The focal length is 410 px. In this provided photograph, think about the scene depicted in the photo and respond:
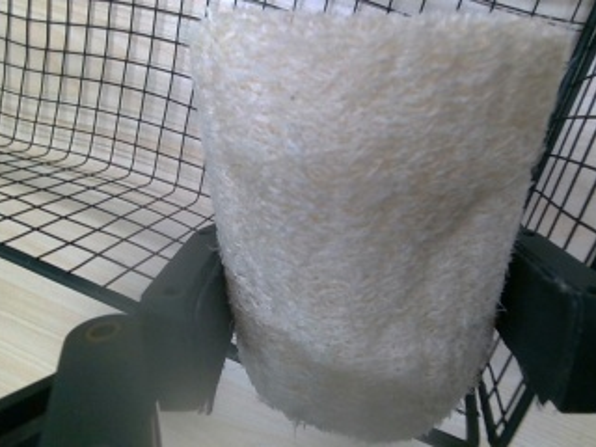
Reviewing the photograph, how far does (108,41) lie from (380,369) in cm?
20.1

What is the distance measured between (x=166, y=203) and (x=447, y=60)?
0.18 meters

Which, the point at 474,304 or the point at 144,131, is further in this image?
the point at 144,131

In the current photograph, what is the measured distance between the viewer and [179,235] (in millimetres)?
212

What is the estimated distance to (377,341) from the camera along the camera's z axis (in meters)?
0.07

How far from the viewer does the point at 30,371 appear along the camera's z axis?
0.28 m

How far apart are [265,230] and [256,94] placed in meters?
0.02

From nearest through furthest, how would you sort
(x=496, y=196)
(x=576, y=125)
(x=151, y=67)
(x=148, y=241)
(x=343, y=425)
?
(x=496, y=196) → (x=343, y=425) → (x=576, y=125) → (x=151, y=67) → (x=148, y=241)

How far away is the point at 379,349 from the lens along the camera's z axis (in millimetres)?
70

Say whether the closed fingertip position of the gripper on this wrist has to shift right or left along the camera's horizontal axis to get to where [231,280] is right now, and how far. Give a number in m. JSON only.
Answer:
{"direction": "left", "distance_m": 0.029}

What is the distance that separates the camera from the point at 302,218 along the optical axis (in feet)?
0.20

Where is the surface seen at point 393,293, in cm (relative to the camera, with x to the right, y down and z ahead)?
(1.6, 1.1, 6.5)

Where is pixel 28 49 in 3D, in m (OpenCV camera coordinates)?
(-0.139, -0.090, 0.218)

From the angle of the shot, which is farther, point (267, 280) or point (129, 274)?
point (129, 274)

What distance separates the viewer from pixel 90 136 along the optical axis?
21.7 centimetres

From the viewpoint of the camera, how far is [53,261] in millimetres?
247

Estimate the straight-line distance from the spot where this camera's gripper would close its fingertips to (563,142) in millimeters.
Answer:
94

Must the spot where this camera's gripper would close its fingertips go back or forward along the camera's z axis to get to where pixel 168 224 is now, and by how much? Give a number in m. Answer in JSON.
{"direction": "forward", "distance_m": 0.101}

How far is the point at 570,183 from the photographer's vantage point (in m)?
0.14

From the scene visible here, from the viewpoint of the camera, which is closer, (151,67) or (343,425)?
(343,425)

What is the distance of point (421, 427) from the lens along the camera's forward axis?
0.08m

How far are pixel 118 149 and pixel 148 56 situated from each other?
0.05m

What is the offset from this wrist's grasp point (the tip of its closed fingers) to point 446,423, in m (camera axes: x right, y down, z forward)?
(0.054, 0.089, 0.075)

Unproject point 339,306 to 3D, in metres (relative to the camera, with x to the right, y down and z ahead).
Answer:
(0.007, 0.014, 0.067)

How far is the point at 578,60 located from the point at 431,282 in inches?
4.86

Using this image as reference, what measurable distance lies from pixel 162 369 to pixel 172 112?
0.503 feet

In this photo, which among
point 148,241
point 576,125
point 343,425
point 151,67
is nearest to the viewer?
point 343,425
